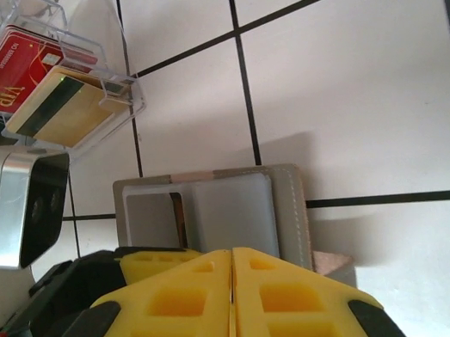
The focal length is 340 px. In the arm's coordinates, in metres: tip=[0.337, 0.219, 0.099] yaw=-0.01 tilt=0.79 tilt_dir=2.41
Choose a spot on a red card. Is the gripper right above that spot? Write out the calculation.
Red card: pixel (3, 74)
Going straight down, the gripper lands at: (341, 214)
Gap right in the picture ~ -0.193 m
Gap up in the picture ~ 0.084 m
Picture right, in the arm's axes = (cos(yaw), sin(yaw)) = (cos(-0.01), sin(-0.01)) = (1.000, -0.010)
Picture up, in the arm's axes = (-sin(yaw), cos(yaw)) = (0.010, 1.000)
Move = gap right * picture right + gap up * picture up = -0.193 * (1.000, -0.010) + 0.084 * (0.010, 1.000) = (-0.192, 0.086) m
New position = tip + move = (0.337, 0.219) + (-0.192, 0.086) = (0.145, 0.305) m
Length of the move = sqrt((-0.192)**2 + 0.086**2) = 0.210 m
Lined up (within 0.02 m)? 0.210 >= 0.02, so no
